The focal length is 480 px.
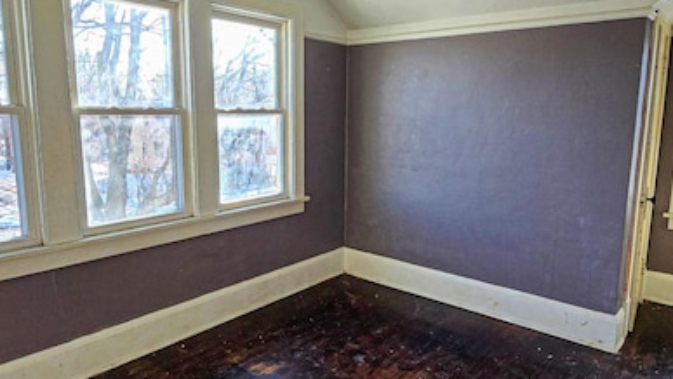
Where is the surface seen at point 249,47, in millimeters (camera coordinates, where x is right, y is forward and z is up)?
(-612, 3366, 997)

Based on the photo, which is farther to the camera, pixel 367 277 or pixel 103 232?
pixel 367 277

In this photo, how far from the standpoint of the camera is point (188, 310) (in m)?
3.13

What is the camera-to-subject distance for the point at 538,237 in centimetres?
329

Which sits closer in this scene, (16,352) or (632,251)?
(16,352)

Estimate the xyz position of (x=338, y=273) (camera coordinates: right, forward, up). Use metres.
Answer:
(0.02, 4.35, -0.77)

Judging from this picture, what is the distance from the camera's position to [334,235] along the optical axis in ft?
14.1

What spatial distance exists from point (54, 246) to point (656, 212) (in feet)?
13.4

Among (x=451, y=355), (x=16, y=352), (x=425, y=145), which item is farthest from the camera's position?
(x=425, y=145)

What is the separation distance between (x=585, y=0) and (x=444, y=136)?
4.13 ft

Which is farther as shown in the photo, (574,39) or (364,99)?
(364,99)

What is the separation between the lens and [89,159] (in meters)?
2.58

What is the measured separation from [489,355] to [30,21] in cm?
309

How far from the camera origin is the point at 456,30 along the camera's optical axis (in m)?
3.47

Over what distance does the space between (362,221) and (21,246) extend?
103 inches

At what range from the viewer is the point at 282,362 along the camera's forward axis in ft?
9.29

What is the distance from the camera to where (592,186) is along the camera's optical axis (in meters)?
3.04

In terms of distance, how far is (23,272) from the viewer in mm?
2367

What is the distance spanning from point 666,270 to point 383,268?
2201 millimetres

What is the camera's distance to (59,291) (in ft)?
8.26

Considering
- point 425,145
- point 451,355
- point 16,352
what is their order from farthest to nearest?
point 425,145 > point 451,355 > point 16,352

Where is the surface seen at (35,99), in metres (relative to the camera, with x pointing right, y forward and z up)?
(-1.46, 2.31, 0.43)

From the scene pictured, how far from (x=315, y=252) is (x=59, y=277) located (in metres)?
2.06
